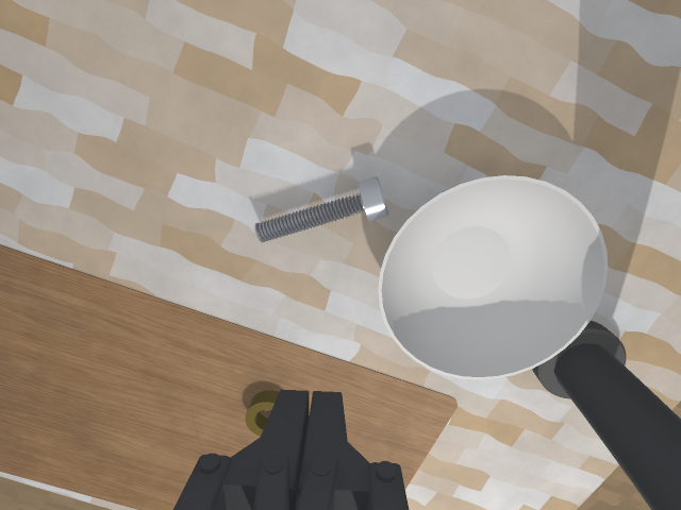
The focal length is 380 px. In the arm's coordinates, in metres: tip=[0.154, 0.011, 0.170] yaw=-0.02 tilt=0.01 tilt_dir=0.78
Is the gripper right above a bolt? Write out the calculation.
Bolt: at (328, 213)
Spot straight below the gripper: (337, 216)
Error right in the picture ≈ -0.008 m
Error up in the picture ≈ 0.002 m
Picture right, in the arm's axes = (cos(yaw), sin(yaw)) = (cos(-0.02), sin(-0.02)) = (1.000, -0.020)
Picture up, in the arm's axes = (-sin(yaw), cos(yaw)) = (0.020, 1.000)
Move = error right × picture right + error up × picture up = -0.008 × (1.000, -0.020) + 0.002 × (0.020, 1.000) = (-0.008, 0.002) m
Target = tip + move = (0.154, 0.011) + (-0.008, 0.002) = (0.146, 0.013) m
Length of the move = √((-0.008)² + 0.002²) = 0.008 m
Lined up (within 0.02 m)? 0.008 < 0.02, so yes
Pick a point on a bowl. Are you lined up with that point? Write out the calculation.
Bowl: at (493, 277)
Spot straight below the gripper: (337, 216)
Error right in the picture ≈ 0.159 m
Error up in the picture ≈ -0.065 m
Picture right, in the arm's axes = (cos(yaw), sin(yaw)) = (cos(-0.02), sin(-0.02)) = (1.000, -0.020)
Picture up, in the arm's axes = (-sin(yaw), cos(yaw)) = (0.020, 1.000)
Move = error right × picture right + error up × picture up = 0.159 × (1.000, -0.020) + (-0.065) × (0.020, 1.000) = (0.158, -0.068) m
Target = tip + move = (0.154, 0.011) + (0.158, -0.068) = (0.312, -0.057) m
Length of the move = √(0.158² + (-0.068)²) = 0.172 m
Lined up (within 0.02 m)? 0.172 ≥ 0.02, so no
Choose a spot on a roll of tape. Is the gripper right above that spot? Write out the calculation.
Roll of tape: at (256, 405)
Spot straight below the gripper: (337, 216)
Error right in the picture ≈ -0.086 m
Error up in the picture ≈ -0.227 m
Picture right, in the arm's axes = (cos(yaw), sin(yaw)) = (cos(-0.02), sin(-0.02)) = (1.000, -0.020)
Picture up, in the arm's axes = (-sin(yaw), cos(yaw)) = (0.020, 1.000)
Move = error right × picture right + error up × picture up = -0.086 × (1.000, -0.020) + (-0.227) × (0.020, 1.000) = (-0.091, -0.225) m
Target = tip + move = (0.154, 0.011) + (-0.091, -0.225) = (0.063, -0.214) m
Length of the move = √((-0.091)² + (-0.225)²) = 0.243 m
Lined up (within 0.02 m)? 0.243 ≥ 0.02, so no
